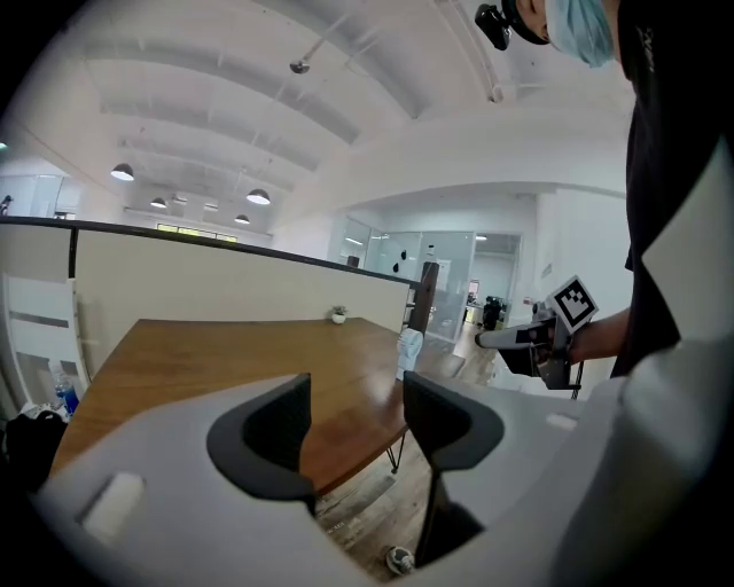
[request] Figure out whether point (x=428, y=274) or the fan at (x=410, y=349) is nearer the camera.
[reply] fan at (x=410, y=349)
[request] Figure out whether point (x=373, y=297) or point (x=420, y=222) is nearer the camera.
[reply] point (x=373, y=297)
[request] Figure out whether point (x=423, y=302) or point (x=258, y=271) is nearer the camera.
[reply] point (x=258, y=271)
